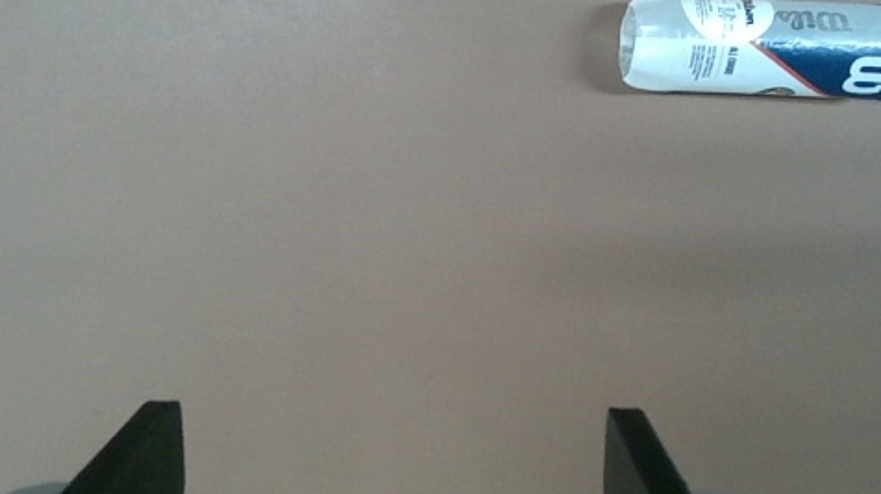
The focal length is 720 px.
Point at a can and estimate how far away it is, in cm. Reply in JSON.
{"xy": [691, 45], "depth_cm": 53.7}
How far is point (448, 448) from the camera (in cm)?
68.1
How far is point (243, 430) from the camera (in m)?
0.69
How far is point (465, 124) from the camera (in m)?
0.63
